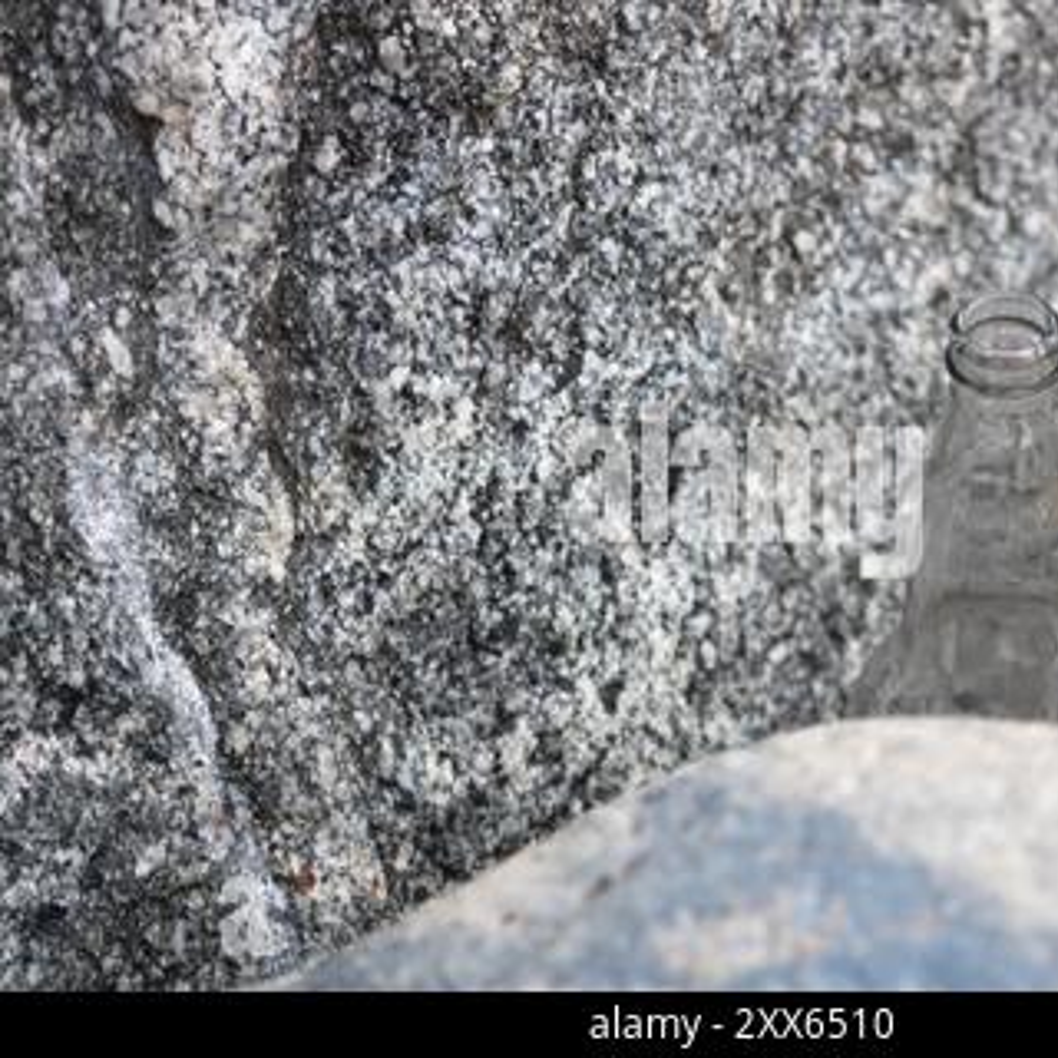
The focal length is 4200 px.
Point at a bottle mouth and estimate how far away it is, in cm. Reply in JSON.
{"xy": [1006, 345], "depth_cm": 94.4}
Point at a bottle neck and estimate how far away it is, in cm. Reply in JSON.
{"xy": [1006, 500], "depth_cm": 96.2}
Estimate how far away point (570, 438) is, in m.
0.982
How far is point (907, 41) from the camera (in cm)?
103.0
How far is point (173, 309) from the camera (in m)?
0.925
